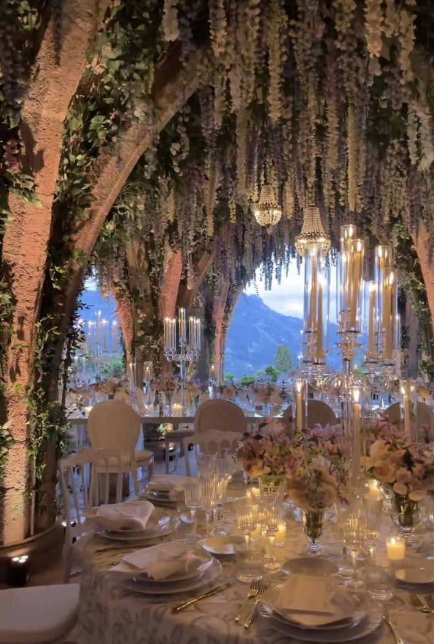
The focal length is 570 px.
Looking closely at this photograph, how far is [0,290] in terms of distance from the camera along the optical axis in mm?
3051

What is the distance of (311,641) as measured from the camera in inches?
46.3

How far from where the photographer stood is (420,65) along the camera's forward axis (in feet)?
10.2

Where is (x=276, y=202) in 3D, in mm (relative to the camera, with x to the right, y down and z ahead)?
(648, -1296, 6148)

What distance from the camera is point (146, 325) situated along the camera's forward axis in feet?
24.4

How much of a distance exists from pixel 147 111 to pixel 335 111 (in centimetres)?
121

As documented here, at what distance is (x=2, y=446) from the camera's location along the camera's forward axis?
3.08 metres

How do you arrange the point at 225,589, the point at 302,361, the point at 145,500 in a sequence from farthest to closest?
1. the point at 302,361
2. the point at 145,500
3. the point at 225,589

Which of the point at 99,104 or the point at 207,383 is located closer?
the point at 99,104

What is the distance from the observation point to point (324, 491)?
1.52 meters

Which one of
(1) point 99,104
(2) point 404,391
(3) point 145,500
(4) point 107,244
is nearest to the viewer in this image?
(2) point 404,391

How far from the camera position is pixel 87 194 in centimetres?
330

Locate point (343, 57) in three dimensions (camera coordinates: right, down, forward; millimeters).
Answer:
(677, -1419, 3031)

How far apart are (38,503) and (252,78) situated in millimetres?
2669

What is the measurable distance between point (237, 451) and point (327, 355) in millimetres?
967

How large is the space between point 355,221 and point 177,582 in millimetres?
6520

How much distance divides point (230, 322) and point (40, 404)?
9.35 m

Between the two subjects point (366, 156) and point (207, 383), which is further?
point (207, 383)

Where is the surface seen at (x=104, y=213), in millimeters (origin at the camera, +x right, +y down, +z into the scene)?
(-673, -649, 3395)

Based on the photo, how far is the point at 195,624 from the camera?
1259 millimetres

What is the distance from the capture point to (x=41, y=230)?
312 cm

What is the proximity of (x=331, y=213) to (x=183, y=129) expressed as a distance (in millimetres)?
4021

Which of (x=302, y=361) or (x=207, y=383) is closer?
(x=302, y=361)
